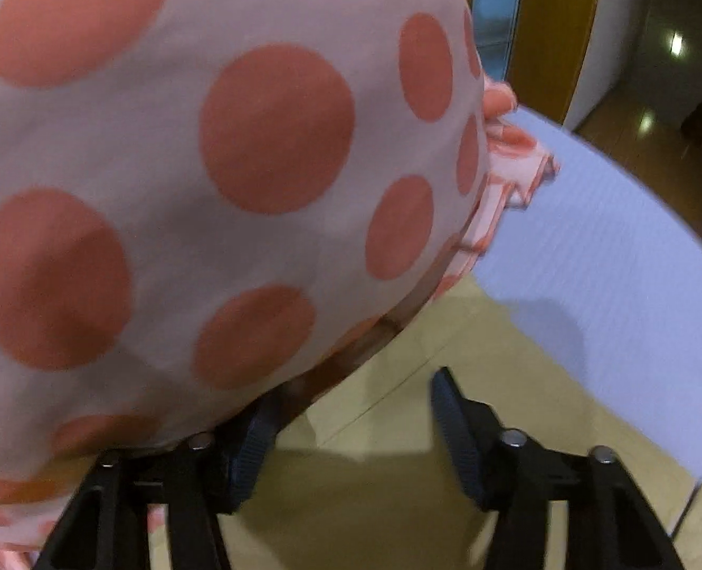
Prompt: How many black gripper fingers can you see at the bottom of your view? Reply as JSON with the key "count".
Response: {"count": 2}

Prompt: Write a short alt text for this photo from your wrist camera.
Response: A white pillow-like item with orange-pink polka dots and a ruffled edge sits close to a black two-fingered gripper, above a tan and pale blue surface.

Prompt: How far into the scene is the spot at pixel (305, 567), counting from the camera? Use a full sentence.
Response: In camera coordinates, the spot at pixel (305, 567) has a depth of 78 millimeters.

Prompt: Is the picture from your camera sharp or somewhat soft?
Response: Somewhat soft and grainy

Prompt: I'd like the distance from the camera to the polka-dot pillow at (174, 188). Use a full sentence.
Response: The polka-dot pillow at (174, 188) has a depth from the camera of 42 millimeters.

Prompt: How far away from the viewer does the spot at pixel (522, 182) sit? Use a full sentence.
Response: From the viewpoint of this photo, the spot at pixel (522, 182) is 151 millimeters away.

